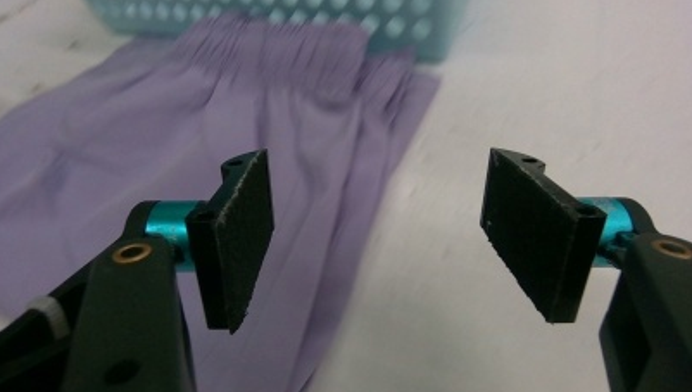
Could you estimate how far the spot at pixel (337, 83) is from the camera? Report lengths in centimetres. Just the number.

20.9

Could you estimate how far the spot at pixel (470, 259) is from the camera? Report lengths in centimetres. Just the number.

14.9

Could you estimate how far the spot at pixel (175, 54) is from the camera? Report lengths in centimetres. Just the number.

24.7

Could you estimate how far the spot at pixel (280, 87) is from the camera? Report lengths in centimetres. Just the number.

22.7

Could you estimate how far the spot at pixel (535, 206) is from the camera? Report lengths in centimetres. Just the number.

8.4

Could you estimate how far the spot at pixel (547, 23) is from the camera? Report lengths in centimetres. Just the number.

22.6

